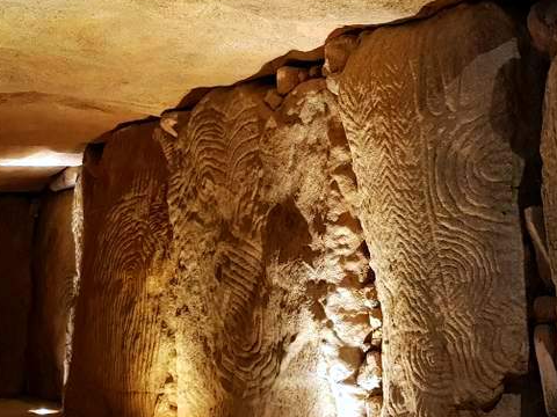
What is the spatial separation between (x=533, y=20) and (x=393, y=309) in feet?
4.06

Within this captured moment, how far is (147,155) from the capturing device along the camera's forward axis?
5929 millimetres

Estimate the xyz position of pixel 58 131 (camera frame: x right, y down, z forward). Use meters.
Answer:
(-1.44, -0.51, 6.29)

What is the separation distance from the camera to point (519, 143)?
11.2 feet

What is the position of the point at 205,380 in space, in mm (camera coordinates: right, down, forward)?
(-391, 930, 5154)

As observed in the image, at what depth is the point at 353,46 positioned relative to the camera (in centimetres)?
405

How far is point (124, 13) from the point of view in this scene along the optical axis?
12.5 feet

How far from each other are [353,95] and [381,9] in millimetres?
484

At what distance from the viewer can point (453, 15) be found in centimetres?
357

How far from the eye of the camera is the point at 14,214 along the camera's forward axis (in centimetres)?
930

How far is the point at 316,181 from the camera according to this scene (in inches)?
172

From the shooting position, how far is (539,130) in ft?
11.1

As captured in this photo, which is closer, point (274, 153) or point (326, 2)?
point (326, 2)

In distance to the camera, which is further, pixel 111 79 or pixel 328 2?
pixel 111 79

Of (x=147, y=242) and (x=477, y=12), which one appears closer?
(x=477, y=12)

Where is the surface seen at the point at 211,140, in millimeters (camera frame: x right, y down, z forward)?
(-357, -363, 5131)

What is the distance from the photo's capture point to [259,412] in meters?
4.63

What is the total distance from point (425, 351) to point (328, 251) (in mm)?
795

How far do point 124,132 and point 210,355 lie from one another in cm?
181

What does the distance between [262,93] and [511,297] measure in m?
1.89

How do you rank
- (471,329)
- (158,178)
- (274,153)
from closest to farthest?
(471,329) < (274,153) < (158,178)

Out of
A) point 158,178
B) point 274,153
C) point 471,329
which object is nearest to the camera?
point 471,329

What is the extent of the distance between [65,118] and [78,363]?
6.04 feet
